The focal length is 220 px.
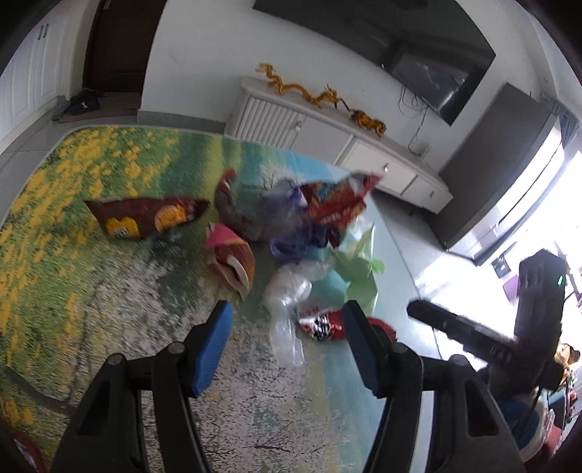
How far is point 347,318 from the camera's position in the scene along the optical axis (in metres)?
0.104

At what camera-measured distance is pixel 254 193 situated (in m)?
0.280

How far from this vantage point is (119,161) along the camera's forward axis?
21.7 centimetres

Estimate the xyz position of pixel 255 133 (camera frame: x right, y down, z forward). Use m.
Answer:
(-0.158, -0.552, 1.000)

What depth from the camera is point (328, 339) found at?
0.619ft

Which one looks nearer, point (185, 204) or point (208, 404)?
point (208, 404)

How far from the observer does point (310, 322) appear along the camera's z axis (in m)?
0.181

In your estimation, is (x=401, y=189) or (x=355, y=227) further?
(x=401, y=189)

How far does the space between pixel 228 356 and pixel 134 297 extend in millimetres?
90

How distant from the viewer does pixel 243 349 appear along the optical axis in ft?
0.526

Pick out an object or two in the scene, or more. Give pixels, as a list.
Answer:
- clear plastic bag (287, 302)

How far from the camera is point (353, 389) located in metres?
0.170

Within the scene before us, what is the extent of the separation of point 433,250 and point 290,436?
1.832 m

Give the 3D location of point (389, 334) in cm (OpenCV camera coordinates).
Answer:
(9.9, 8.6, 18.8)

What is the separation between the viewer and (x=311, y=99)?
1.021 metres

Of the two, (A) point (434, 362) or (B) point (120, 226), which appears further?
(B) point (120, 226)

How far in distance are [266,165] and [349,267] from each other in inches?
8.24

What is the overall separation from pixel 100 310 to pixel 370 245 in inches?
9.77
